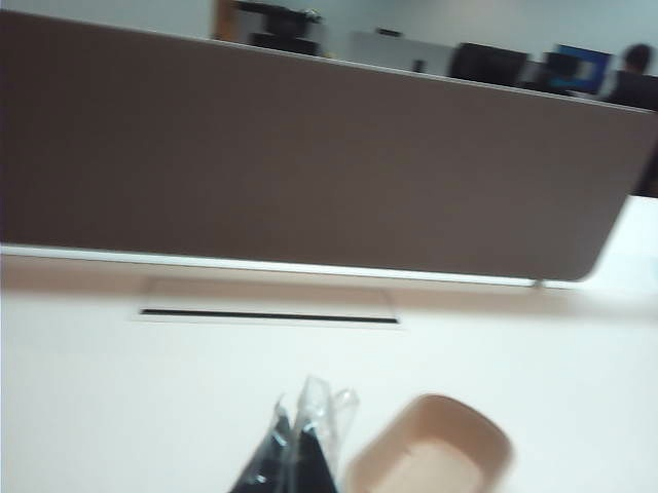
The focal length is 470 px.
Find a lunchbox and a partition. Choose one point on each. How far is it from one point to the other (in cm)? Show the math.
Lunchbox: pixel (432, 452), depth ≈ 50.1 cm
Partition: pixel (309, 165), depth ≈ 71.1 cm
Gap in the image plane ≈ 37.3 cm
Depth gap = 71.1 − 50.1 = 21.0 cm
Straight-line distance = √(gap in the image plane² + depth gap²) = √(37.3² + 21.0²) = 42.8 cm
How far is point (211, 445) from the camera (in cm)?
47.1
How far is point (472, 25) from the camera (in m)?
3.470
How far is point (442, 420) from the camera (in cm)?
51.3
